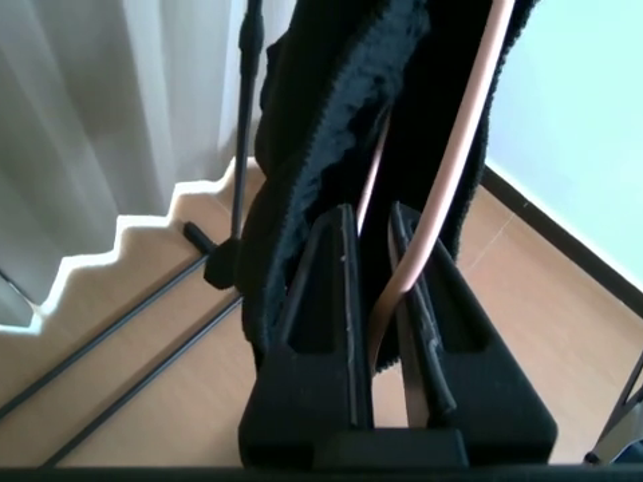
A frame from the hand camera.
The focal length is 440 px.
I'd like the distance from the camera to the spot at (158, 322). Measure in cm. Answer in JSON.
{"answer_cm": 118}

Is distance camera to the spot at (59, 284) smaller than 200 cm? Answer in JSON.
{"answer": true}

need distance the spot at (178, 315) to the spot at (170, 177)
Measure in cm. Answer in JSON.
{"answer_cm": 37}

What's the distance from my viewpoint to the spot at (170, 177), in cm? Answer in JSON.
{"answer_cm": 117}

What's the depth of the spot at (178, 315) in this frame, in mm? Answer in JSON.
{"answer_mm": 1197}

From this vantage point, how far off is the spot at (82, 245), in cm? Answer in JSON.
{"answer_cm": 110}

